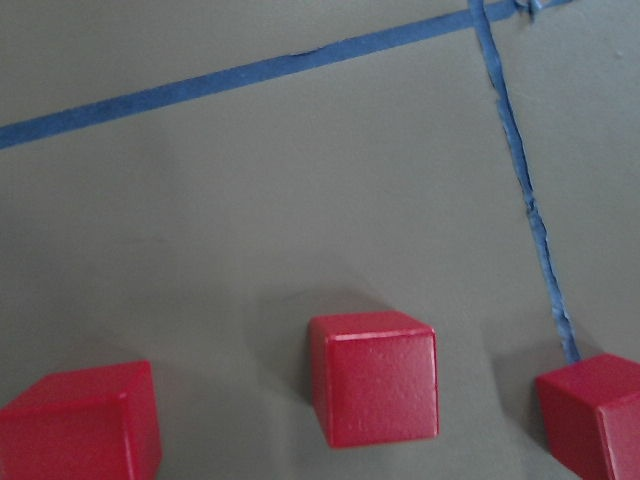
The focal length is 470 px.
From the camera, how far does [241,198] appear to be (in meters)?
0.238

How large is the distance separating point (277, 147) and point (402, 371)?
0.414 feet

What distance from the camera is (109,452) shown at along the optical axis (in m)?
0.182

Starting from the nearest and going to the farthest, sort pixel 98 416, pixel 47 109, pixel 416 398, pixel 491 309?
pixel 98 416, pixel 416 398, pixel 47 109, pixel 491 309

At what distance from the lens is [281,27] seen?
24.0 cm

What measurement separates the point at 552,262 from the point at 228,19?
22.1cm

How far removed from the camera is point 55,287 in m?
0.224

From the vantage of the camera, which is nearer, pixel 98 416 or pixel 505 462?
pixel 98 416

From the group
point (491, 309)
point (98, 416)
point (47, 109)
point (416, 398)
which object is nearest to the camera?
point (98, 416)

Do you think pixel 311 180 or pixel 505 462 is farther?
pixel 505 462

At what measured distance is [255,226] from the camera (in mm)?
240

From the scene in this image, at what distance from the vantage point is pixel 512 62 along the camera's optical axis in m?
0.261

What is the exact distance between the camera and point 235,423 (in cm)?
24.0

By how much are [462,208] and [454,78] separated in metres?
0.072

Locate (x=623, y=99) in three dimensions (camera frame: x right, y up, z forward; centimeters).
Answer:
(17.9, 8.5, 27.4)

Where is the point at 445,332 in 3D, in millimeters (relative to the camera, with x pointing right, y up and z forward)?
(69, -50, 258)

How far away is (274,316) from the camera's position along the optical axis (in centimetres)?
24.2

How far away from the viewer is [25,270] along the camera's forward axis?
8.74 inches

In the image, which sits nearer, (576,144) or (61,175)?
(61,175)

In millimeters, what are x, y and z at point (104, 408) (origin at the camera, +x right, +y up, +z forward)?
(-85, -65, 182)

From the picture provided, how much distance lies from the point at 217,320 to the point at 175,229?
51 millimetres

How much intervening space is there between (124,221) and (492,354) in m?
0.209

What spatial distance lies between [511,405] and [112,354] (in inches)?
8.56
